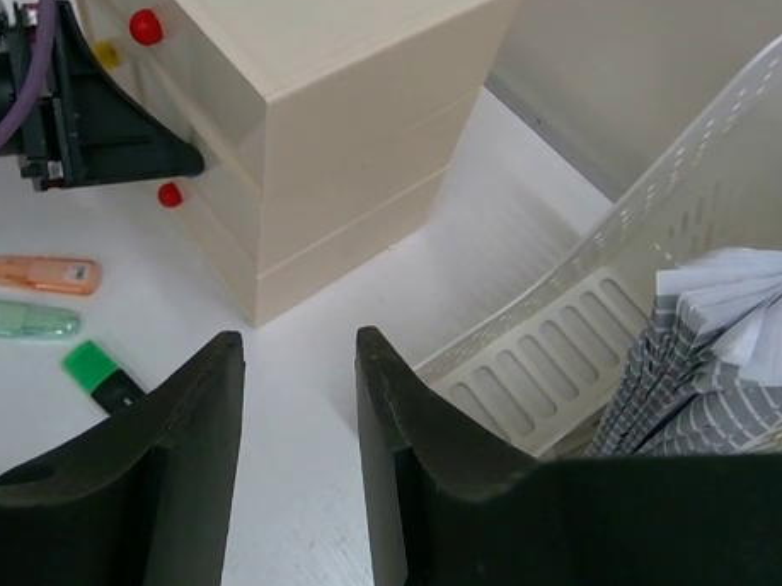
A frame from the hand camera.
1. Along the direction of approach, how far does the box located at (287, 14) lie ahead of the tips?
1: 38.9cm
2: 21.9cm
2
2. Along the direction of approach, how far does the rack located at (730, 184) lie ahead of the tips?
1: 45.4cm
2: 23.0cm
2
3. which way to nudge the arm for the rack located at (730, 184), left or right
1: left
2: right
2
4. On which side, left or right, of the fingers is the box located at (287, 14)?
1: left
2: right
1
